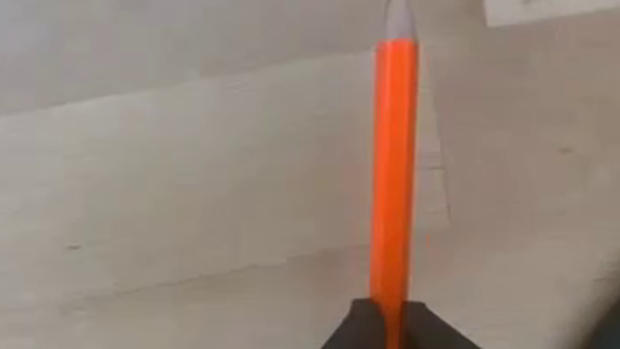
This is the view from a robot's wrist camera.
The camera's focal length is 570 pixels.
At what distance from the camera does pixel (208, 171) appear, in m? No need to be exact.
Depth: 0.14 m.
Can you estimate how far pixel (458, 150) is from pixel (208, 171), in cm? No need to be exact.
They're about 6 cm apart.
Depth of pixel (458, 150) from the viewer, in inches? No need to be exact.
Approximately 6 in.
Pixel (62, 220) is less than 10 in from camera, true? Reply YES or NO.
YES
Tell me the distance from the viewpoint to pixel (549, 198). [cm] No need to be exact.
It's 15 cm away.
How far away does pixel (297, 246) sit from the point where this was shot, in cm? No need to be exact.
Maybe 14 cm.
